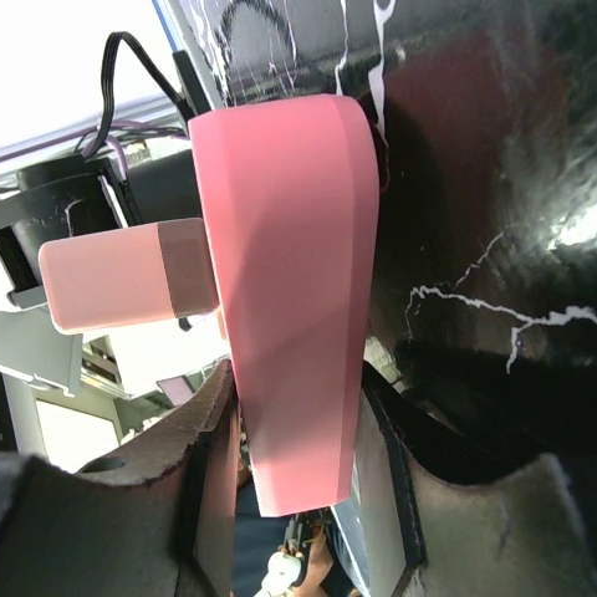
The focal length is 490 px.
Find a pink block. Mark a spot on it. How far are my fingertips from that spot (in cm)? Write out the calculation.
Where the fingertips would meet: pixel (300, 367), depth ≈ 14.9 cm
Pink block: pixel (285, 168), depth ≈ 7.9 cm
Forward = object depth - fingertip depth = 7.9 - 14.9 = -7.0 cm
Right of the fingertips ≈ -0.2 cm
Down from the fingertips ≈ -4.1 cm
Total distance = √(forward² + right² + down²) = √((-7.0)² + (-0.2)² + (-4.1)²) = 8.1 cm
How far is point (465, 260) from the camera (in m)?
0.075
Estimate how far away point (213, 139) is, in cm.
7.9
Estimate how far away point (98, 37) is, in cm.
54.8
